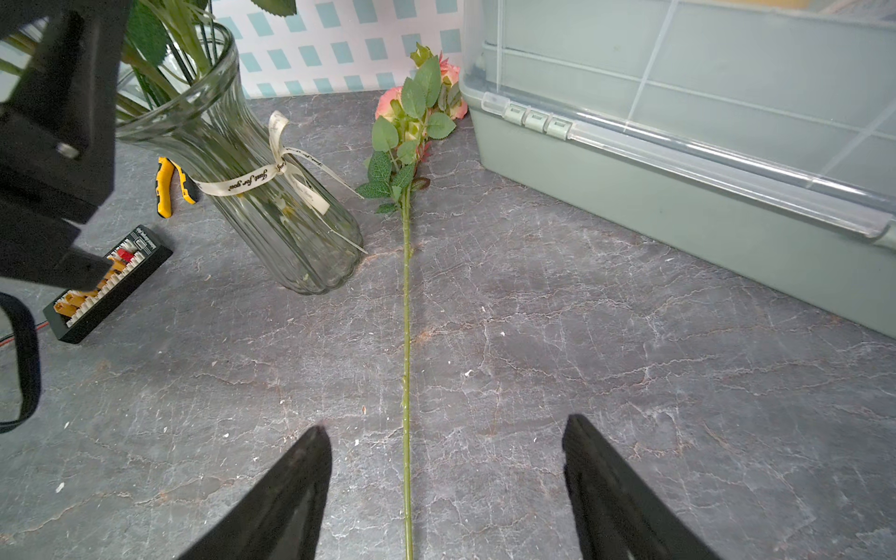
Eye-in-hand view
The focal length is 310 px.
From where this photo was taken, how far away is the plastic box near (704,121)? Answer: 8.3 inches
To point my fingers straight at the vase, up or down in my image? Answer: up
Relative to the gripper, how far over to the left or right is the plastic box? Answer: right by 7.0 inches
The ribbon: left or right of the hand? Answer: left
Would the gripper still be short of the vase after advancing 10 inches in the direction it points? Answer: no
Need the left-right offset of the long green stem near (406,203) wrt the fingertips. Answer: left by 1.8 inches
How far forward until the jaws are level with the ribbon? Answer: 6.6 inches
